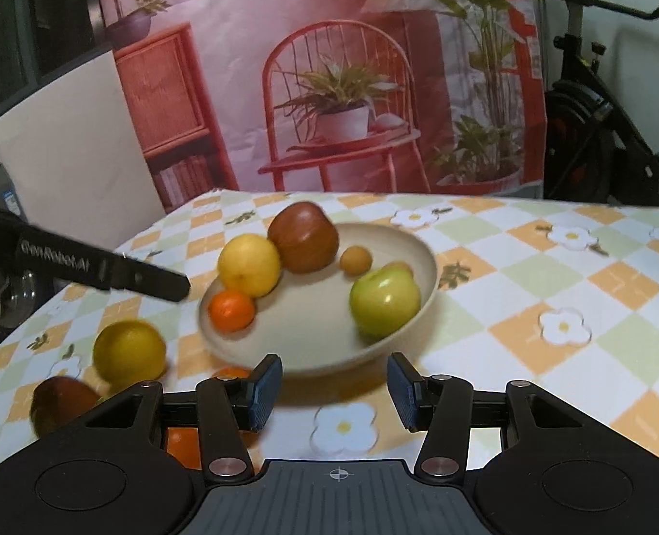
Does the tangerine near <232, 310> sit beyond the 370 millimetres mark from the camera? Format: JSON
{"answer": false}

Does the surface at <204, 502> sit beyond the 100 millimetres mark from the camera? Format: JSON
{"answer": false}

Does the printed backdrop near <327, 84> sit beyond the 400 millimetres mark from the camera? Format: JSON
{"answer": true}

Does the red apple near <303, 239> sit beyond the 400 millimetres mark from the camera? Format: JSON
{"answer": false}

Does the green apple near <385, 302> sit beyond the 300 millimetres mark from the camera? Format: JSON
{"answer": false}

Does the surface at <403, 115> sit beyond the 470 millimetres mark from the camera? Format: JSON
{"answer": true}

